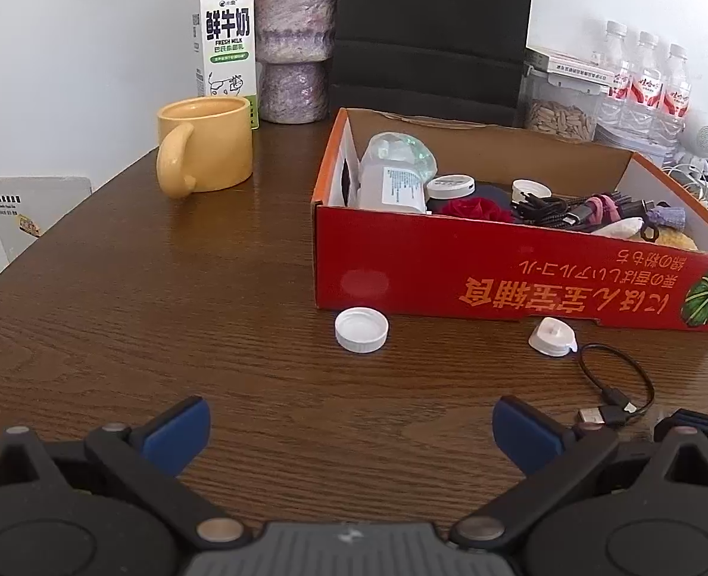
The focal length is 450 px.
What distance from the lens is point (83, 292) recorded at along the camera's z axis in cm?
27.7

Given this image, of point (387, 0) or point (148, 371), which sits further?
point (387, 0)

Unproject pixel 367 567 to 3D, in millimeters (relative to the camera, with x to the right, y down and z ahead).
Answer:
(2, 37, 50)

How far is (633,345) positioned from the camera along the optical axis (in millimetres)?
260

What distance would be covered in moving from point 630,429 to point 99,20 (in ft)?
3.178

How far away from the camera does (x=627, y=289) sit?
0.822 feet

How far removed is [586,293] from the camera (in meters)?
0.254

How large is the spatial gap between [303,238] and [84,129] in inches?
29.14

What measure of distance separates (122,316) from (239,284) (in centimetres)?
8.2

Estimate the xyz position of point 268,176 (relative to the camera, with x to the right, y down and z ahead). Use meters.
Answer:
(-0.089, -0.116, 0.449)

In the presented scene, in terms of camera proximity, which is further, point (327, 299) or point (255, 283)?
point (255, 283)

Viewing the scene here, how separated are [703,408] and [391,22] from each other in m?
0.550

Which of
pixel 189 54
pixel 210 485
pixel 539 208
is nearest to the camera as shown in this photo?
pixel 210 485

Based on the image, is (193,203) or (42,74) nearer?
(193,203)

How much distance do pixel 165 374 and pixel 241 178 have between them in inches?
10.11

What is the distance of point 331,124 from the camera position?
24.37 inches

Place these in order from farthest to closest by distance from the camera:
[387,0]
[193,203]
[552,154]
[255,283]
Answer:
[387,0]
[552,154]
[193,203]
[255,283]

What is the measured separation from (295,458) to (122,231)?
26.6cm

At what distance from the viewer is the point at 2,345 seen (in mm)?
227

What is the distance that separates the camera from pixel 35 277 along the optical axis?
288mm

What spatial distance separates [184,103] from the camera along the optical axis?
1.391ft

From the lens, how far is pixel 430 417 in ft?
0.697

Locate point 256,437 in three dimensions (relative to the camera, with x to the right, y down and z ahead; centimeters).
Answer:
(-4.6, 7.0, 19.7)
